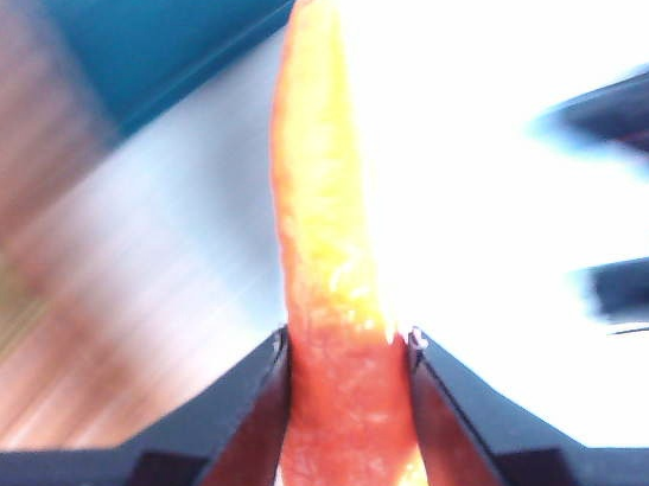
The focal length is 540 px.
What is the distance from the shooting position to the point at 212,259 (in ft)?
0.96

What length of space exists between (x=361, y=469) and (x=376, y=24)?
33.2 centimetres

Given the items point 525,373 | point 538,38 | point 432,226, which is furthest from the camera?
point 538,38

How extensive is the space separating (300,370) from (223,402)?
32 mm

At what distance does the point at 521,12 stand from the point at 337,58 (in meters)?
0.44

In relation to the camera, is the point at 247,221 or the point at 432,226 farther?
the point at 432,226

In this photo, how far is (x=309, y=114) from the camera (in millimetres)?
133

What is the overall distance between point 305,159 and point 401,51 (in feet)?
0.97

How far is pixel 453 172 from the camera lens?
1.359 feet

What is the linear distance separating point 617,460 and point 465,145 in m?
0.39

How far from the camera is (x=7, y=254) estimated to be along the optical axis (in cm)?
23.2

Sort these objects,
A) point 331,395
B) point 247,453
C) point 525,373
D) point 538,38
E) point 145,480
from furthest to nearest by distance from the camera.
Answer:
1. point 538,38
2. point 525,373
3. point 331,395
4. point 247,453
5. point 145,480

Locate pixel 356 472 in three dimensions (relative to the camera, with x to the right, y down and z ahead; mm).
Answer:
(8, 54, 127)

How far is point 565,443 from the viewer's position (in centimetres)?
8.3

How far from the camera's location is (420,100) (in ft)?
1.32

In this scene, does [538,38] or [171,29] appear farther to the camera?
[538,38]

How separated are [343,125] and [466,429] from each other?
0.248 feet

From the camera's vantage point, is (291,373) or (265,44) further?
(265,44)

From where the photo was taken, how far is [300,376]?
0.13 metres

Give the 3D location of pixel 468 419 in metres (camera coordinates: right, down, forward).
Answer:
(0.026, 0.032, 0.098)

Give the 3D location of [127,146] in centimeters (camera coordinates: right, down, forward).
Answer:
(-9.7, -4.8, 27.1)

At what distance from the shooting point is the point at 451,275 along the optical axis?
0.40 meters

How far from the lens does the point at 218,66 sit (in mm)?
303
